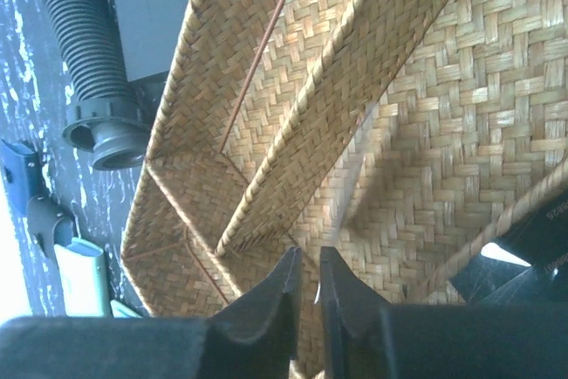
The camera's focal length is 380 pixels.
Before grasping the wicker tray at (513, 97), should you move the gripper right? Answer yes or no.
yes
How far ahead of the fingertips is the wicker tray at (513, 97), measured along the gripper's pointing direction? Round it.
0.05 meters
